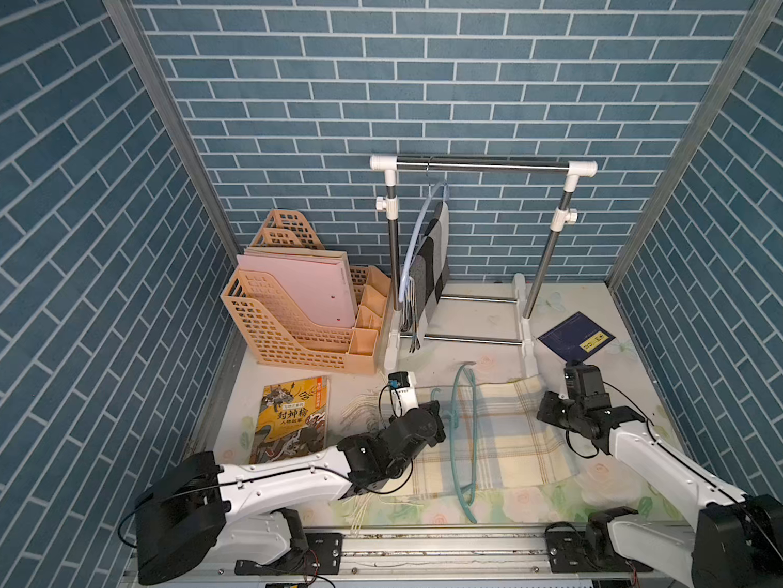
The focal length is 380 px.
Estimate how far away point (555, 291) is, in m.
1.24
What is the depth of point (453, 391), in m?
0.90
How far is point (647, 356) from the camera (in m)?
1.11
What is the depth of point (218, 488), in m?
0.44
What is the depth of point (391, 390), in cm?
68.6
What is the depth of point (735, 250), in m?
0.79
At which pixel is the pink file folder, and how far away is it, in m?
(321, 291), 0.923 m
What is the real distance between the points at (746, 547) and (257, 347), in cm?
96.4
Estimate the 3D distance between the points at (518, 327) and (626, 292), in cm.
40.4
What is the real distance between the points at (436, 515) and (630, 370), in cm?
65.6
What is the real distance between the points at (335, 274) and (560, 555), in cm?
74.5
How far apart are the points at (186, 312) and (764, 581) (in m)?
1.12
